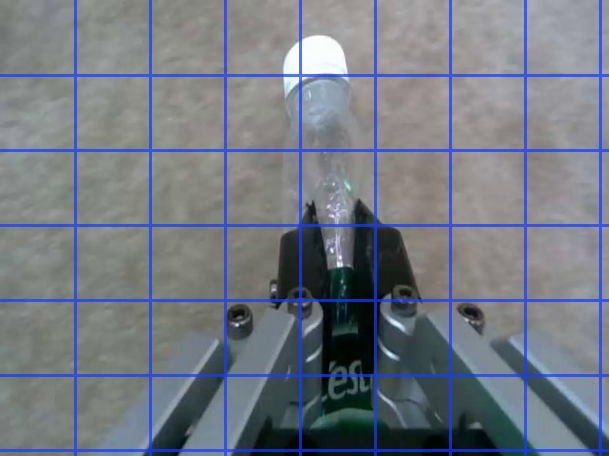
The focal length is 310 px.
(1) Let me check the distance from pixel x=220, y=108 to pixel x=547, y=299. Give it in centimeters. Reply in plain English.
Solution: Measured in 3D, the distance from pixel x=220, y=108 to pixel x=547, y=299 is 20.1 centimeters.
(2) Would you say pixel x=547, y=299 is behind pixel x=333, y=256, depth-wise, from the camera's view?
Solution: Yes
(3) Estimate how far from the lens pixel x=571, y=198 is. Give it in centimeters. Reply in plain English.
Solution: The camera sees pixel x=571, y=198 at a depth of 19.1 centimeters.
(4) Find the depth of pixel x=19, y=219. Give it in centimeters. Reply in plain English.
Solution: Looking through the camera, pixel x=19, y=219 is about 14.8 centimeters away.
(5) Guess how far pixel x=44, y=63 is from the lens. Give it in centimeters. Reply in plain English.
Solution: The camera's distance to pixel x=44, y=63 comes out to 16.9 centimeters.
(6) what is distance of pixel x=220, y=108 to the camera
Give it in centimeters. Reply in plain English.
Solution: The depth of pixel x=220, y=108 is 17.6 centimeters.
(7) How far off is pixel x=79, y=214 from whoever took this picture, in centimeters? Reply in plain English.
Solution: Pixel x=79, y=214 appears at a camera distance of 15.2 centimeters.
